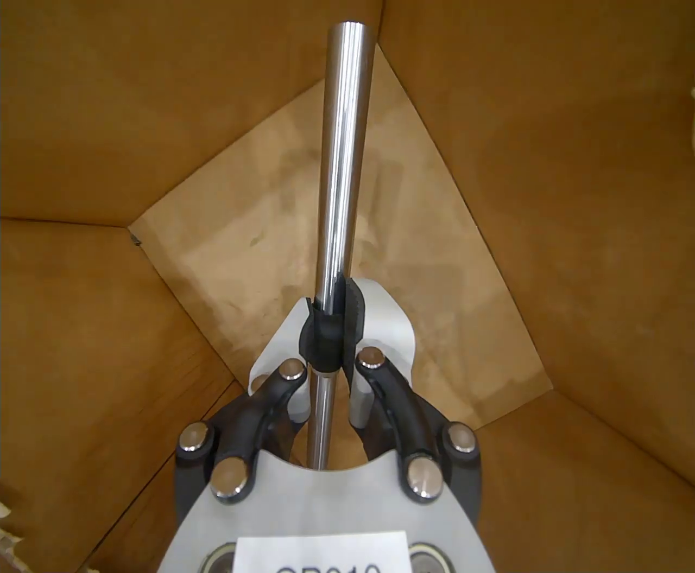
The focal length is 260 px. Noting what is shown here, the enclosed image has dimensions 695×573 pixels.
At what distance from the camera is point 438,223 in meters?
0.186

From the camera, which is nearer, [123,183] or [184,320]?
[123,183]

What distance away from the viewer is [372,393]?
7.9cm

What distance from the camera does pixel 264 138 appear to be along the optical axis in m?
0.176

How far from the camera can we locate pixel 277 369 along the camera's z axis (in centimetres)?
8.3

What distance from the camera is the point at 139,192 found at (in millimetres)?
159

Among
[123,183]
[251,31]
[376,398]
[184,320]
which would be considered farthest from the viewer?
[184,320]

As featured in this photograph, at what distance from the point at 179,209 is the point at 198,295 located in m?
0.065

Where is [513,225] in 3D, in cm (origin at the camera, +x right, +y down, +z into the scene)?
(9.8, -3.6, 14.5)

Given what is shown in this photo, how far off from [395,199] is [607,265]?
0.121m

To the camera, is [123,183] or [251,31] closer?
[251,31]

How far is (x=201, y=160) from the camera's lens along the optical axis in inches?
6.65

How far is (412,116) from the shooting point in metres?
0.172

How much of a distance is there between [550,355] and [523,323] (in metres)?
0.028

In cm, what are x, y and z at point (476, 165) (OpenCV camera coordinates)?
(7.7, -7.1, 14.5)

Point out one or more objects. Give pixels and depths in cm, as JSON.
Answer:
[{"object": "shiny metal rod", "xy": [343, 161], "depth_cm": 9.6}, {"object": "cardboard box", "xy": [136, 107], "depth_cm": 10.5}]

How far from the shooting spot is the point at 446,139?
158 millimetres

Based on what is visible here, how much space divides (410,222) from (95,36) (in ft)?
0.575
